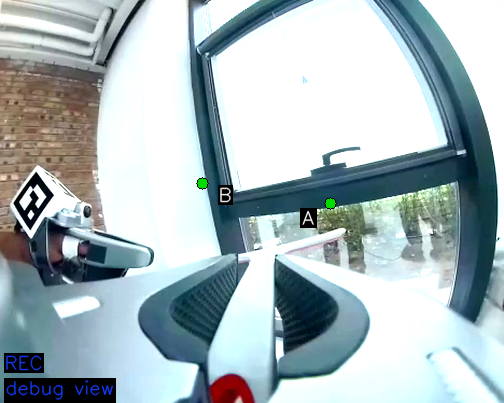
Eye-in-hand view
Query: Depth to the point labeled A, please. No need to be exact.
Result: roughly 476 mm
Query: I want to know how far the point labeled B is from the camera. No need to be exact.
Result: roughly 664 mm
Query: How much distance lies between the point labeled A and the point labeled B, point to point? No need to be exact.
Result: roughly 497 mm
